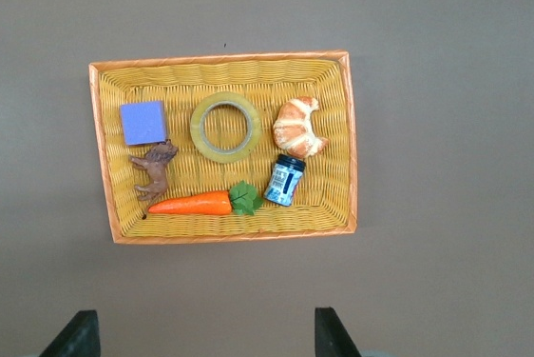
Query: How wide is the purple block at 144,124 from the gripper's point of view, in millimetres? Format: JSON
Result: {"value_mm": 63}
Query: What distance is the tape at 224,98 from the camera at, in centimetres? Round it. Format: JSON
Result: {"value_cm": 60}
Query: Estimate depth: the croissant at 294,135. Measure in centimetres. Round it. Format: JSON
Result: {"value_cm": 58}
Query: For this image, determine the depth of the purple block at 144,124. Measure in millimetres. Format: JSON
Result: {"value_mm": 554}
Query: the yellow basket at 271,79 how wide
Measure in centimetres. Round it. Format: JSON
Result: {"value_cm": 39}
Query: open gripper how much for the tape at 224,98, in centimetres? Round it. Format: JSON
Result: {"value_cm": 11}
